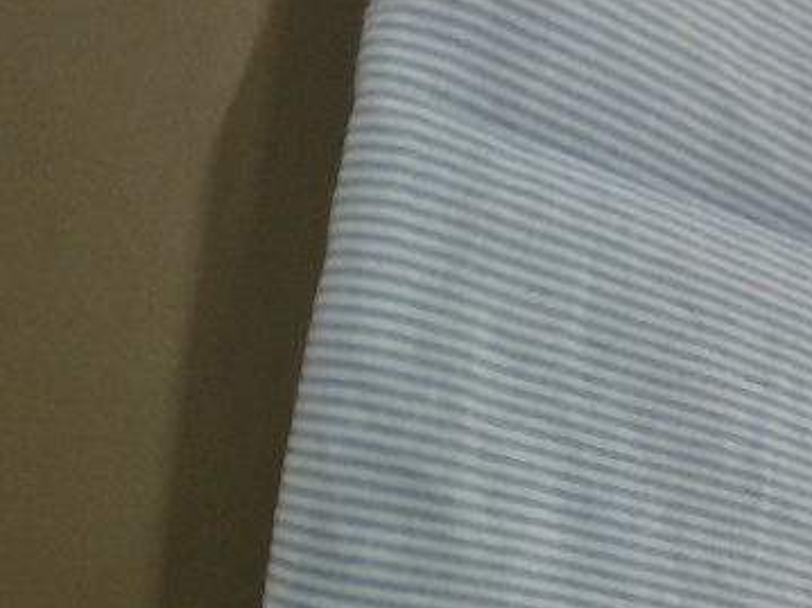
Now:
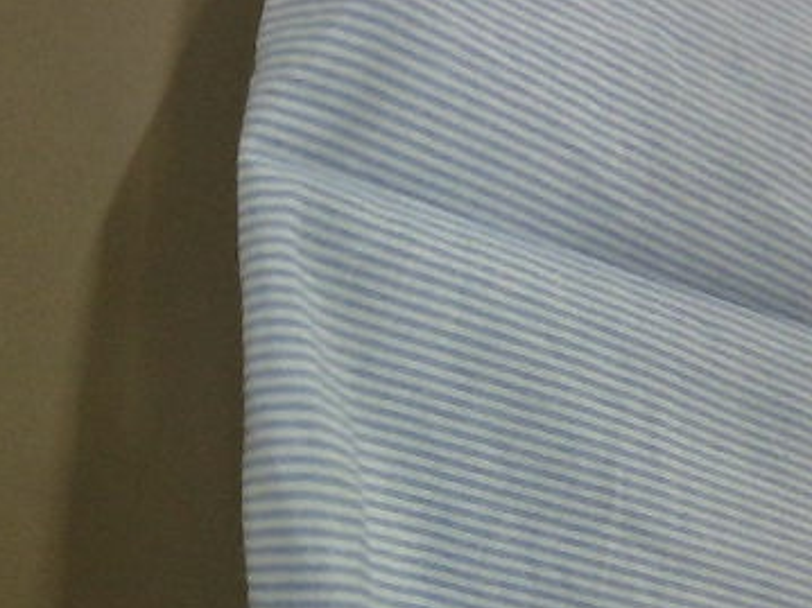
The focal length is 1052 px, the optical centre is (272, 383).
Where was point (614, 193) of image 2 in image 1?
[761, 141]
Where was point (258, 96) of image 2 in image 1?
[375, 28]
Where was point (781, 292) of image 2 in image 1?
out of view
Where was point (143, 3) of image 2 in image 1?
out of view
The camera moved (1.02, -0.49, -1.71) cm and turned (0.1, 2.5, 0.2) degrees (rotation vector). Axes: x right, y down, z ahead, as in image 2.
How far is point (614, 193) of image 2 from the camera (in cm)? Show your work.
Same point in image 1: (761, 141)
Lens distortion: small
With the camera's turn undone = (761, 141) rotated by (-0.1, -2.5, -0.2) degrees = (705, 146)
Disparity in x = 705 - 614 = 91 px
Pixels from centre = 705 - 272 = 433 px
Depth = (focal length * move right - pixels from centre * move ahead) / disparity = (1052 * 1.02 - 433 * (-1.71)) / 91 = (1073.04 - (-740.43)) / 91 = 1813.47 / 91 = 19.9 cm
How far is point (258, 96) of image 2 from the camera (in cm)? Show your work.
Same point in image 1: (375, 28)
Lens distortion: small
With the camera's turn undone = (375, 28) rotated by (-0.1, -2.5, -0.2) degrees = (328, 31)
Disparity in x = 328 - 258 = 70 px
Pixels from centre = 328 - 272 = 56 px
Depth = (focal length * move right - pixels from centre * move ahead) / disparity = (1052 * 1.02 - 56 * (-1.71)) / 70 = (1073.04 - (-95.76)) / 70 = 1168.8 / 70 = 16.7 cm
